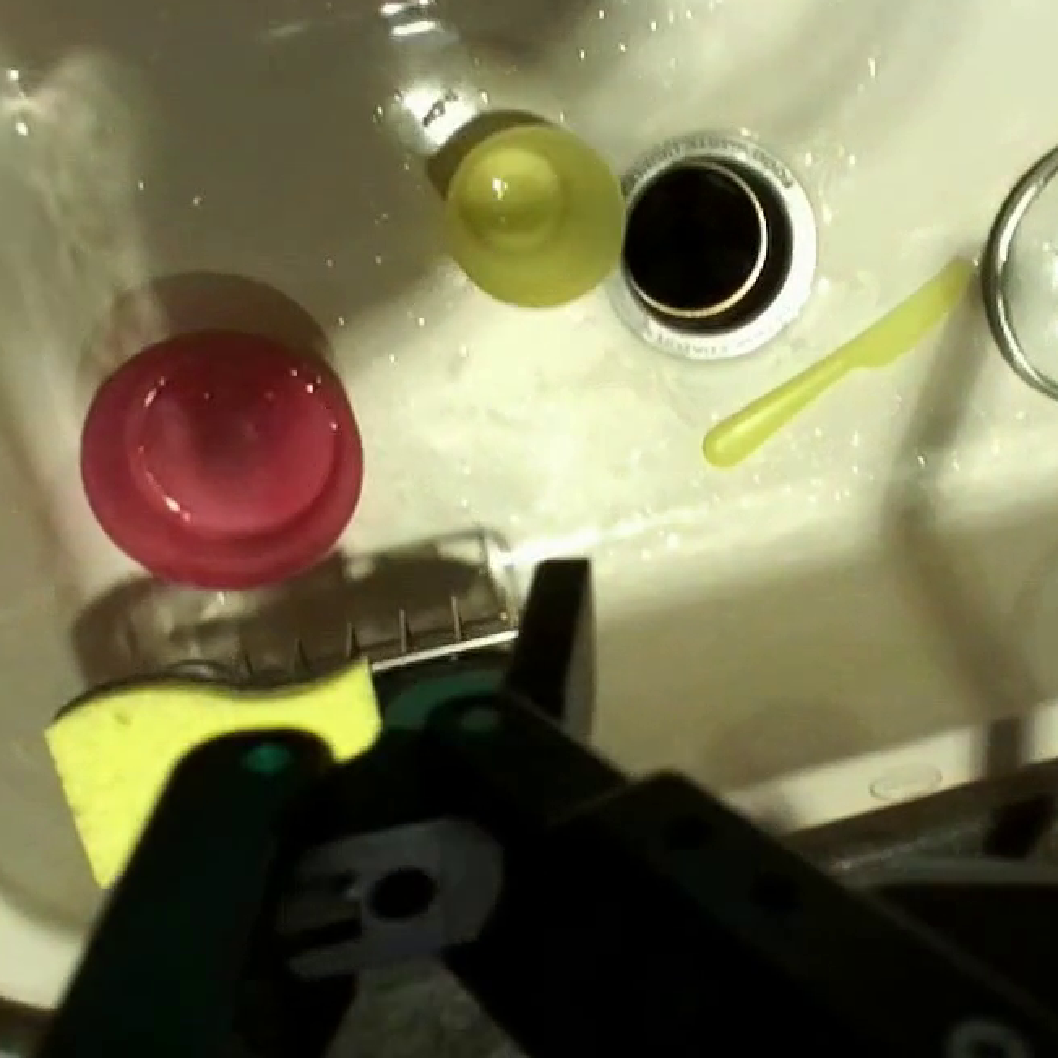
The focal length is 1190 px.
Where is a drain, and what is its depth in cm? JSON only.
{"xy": [719, 236], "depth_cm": 60.3}
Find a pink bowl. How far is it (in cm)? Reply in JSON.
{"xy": [223, 451], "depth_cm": 54.8}
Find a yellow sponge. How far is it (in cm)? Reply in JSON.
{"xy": [122, 735], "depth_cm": 44.6}
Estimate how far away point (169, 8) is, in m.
0.519
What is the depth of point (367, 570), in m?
0.615
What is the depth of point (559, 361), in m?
0.605
